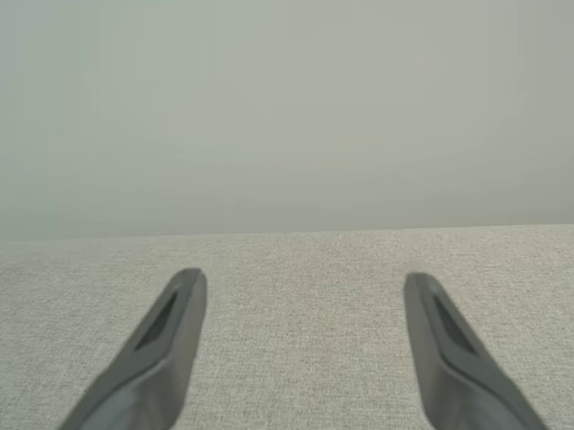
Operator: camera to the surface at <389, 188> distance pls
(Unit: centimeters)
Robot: 69 cm
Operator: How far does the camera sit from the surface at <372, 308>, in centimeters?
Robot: 35 cm
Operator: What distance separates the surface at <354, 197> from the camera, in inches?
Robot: 28 in
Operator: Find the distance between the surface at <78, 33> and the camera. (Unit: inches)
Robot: 26 in
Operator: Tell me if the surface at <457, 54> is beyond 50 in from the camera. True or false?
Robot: false
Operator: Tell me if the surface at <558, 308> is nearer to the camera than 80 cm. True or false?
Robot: true
